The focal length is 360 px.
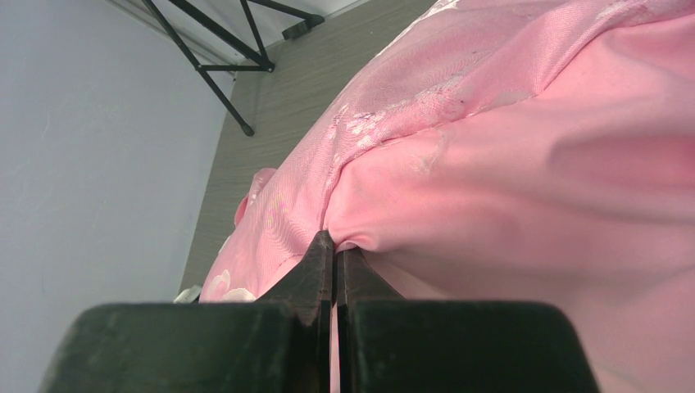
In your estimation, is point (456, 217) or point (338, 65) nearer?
point (456, 217)

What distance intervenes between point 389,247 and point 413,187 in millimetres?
24

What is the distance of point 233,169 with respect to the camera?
2.459ft

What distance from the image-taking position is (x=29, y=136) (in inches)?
24.93

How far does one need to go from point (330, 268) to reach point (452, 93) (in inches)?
3.26

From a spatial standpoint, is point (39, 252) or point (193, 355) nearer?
point (193, 355)

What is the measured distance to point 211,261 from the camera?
2.318ft

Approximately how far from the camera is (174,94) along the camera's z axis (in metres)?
0.821

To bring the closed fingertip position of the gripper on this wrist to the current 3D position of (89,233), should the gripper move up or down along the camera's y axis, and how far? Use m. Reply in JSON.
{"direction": "down", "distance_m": 0.047}

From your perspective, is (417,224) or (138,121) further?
(138,121)

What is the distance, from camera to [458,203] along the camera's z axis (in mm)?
130

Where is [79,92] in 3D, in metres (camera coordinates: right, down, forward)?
(-0.516, -0.214, 0.687)

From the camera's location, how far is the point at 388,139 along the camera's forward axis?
142 mm

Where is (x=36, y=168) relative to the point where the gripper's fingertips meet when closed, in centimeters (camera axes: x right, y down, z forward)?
(-55.7, -7.8, 49.0)

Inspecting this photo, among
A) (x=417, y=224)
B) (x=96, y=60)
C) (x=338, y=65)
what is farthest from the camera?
(x=96, y=60)

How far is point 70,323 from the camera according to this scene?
67.7 centimetres

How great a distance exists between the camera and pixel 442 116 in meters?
0.137

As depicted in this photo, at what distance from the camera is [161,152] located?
2.620ft

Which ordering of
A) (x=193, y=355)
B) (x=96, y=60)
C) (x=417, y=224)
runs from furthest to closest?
(x=96, y=60), (x=417, y=224), (x=193, y=355)

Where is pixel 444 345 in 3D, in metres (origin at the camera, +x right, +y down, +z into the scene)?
(0.009, 0.013, 0.032)

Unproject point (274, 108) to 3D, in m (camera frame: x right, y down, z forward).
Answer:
(-0.139, -0.186, 0.710)

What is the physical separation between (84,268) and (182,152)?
313 mm

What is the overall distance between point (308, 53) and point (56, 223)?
1.894 feet

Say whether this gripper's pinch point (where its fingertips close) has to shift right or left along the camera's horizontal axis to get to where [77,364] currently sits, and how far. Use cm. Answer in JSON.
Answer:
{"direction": "left", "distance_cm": 2.0}

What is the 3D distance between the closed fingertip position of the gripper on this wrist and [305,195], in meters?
0.025

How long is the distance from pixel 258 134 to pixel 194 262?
303mm

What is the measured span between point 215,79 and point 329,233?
87.4 cm
